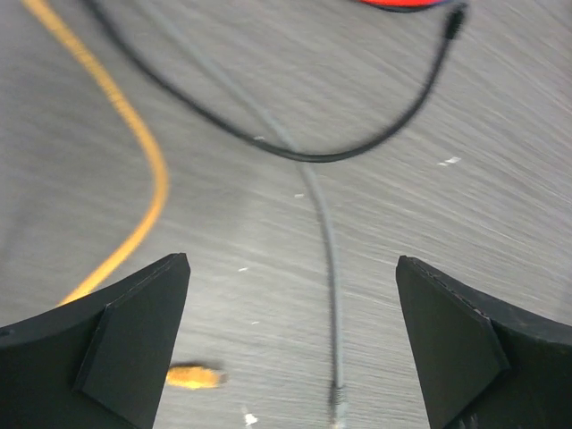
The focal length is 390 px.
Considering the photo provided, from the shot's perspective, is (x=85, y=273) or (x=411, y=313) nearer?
(x=411, y=313)

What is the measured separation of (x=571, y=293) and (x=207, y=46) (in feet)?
1.613

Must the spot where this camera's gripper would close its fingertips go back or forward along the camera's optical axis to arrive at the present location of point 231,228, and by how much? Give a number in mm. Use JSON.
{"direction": "forward", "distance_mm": 146}

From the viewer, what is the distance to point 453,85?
1.173 ft

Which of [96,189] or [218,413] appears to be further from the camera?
[218,413]

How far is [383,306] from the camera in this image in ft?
1.161

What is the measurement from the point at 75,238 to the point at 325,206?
184 millimetres

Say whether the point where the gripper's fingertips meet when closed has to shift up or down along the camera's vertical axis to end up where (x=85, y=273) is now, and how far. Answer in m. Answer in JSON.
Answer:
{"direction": "down", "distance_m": 0.021}

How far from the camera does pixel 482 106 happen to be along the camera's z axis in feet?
1.223

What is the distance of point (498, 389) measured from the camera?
2.95 inches

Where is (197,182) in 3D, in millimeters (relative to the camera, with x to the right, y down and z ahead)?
(-64, -23, 283)

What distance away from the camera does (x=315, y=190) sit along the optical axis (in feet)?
1.039

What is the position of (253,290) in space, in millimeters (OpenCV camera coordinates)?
(-26, 61, 307)

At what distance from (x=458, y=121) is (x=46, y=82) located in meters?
0.336

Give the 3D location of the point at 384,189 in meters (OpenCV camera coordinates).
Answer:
(0.088, -0.022, 0.341)

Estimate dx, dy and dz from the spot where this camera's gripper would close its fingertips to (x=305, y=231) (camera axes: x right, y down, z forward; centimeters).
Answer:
(1.4, -0.4, 16.8)

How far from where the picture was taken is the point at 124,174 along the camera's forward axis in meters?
0.265

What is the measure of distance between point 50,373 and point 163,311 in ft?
0.182

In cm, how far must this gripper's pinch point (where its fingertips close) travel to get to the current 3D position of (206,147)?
16.0

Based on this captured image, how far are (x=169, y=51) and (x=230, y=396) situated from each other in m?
0.263

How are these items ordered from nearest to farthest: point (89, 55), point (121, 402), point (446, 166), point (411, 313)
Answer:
point (121, 402) → point (411, 313) → point (89, 55) → point (446, 166)

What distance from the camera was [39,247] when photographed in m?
0.251

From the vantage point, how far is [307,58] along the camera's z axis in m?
0.303

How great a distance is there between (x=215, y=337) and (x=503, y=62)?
1.234 ft

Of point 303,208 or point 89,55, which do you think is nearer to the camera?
point 89,55

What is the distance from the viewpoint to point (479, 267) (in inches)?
15.49

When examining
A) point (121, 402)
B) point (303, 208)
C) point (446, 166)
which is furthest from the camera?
point (446, 166)
